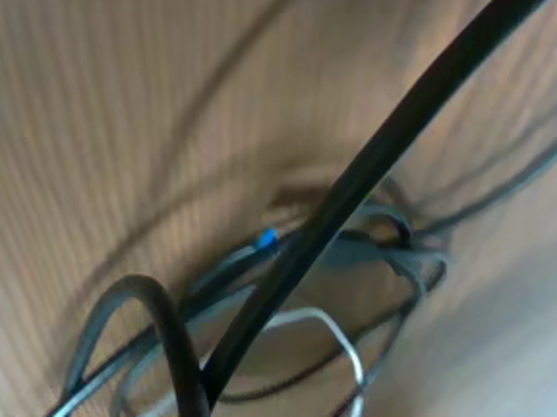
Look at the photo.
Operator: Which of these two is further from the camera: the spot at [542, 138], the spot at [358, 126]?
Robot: I think the spot at [542, 138].
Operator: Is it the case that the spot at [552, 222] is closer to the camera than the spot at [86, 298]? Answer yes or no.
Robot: No
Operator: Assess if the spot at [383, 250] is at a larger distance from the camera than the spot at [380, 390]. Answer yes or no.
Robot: No
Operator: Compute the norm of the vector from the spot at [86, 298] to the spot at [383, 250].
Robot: It's about 12.0 cm.
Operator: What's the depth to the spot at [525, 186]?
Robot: It's roughly 27.2 cm from the lens.
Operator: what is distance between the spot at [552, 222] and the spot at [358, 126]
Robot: 14.9 cm or so.
